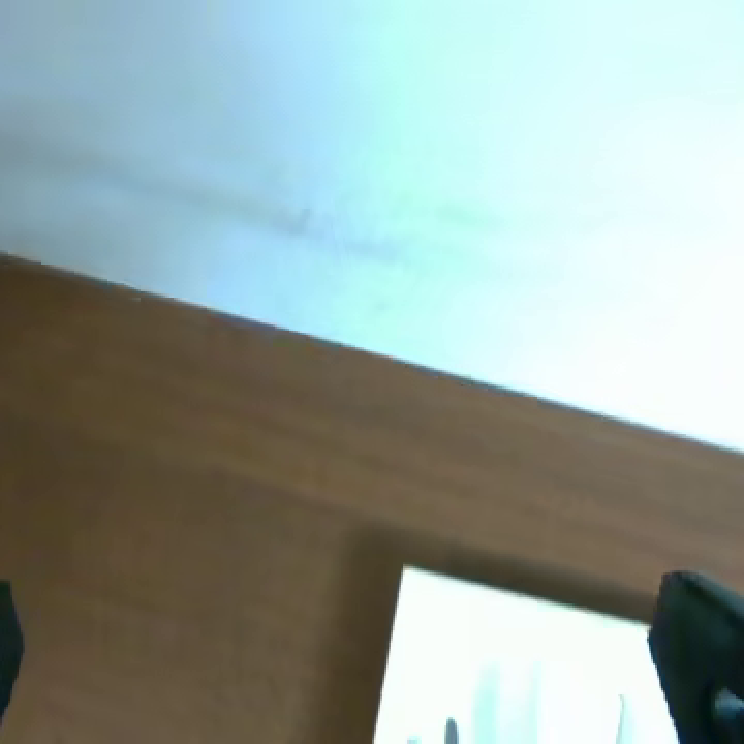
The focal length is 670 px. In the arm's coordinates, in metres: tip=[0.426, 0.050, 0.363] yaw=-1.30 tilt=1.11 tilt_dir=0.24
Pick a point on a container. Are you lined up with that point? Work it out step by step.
Container: pixel (507, 652)
Where the gripper would land if it went straight down: below the image
Gap right in the image ≈ 0.139 m
Gap up in the image ≈ 0.095 m
Image right, in the arm's axes = (cos(yaw), sin(yaw)) = (cos(-1.30), sin(-1.30)) = (0.267, -0.964)
Image up, in the arm's axes = (-sin(yaw), cos(yaw)) = (0.964, 0.267)
Move = gap right × image right + gap up × image up = 0.139 × (0.267, -0.964) + 0.095 × (0.964, 0.267) = (0.129, -0.109) m
Goal = tip + move = (0.426, 0.050) + (0.129, -0.109) = (0.555, -0.059) m
Length of the move = √(0.129² + (-0.109)²) = 0.169 m
Lined up (within 0.02 m)? 0.169 ≥ 0.02, so no
